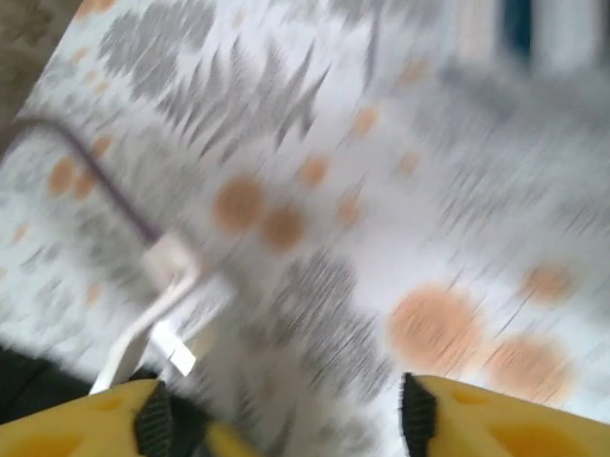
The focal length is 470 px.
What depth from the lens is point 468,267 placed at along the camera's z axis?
0.736ft

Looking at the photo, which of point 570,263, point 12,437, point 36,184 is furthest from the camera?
point 36,184

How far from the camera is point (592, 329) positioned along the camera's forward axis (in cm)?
19.4

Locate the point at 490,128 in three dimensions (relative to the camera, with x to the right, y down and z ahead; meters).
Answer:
(0.093, -0.051, 0.240)

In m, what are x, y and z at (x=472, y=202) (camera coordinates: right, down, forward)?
(0.082, -0.013, 0.233)

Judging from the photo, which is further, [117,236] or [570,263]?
[117,236]

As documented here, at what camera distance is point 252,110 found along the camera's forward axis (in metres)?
0.325

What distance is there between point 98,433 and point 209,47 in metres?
0.353

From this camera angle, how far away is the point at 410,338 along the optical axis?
0.747ft

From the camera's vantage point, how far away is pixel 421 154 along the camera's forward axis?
25.3 centimetres

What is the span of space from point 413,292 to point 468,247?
34mm

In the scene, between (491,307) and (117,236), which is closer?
(491,307)

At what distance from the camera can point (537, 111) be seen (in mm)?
231

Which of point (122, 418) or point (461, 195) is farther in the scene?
point (461, 195)

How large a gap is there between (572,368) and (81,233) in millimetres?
351

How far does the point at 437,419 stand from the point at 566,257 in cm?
15.5

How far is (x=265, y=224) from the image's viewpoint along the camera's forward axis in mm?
289

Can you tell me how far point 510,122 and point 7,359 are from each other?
0.253 metres

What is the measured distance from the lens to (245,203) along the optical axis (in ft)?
0.991

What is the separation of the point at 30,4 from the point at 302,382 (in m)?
0.565

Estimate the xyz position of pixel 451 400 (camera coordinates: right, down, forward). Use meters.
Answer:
(0.024, 0.029, 0.079)

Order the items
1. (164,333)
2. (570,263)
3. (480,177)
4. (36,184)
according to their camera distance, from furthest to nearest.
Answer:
(36,184)
(480,177)
(570,263)
(164,333)

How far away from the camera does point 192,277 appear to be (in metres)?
0.180
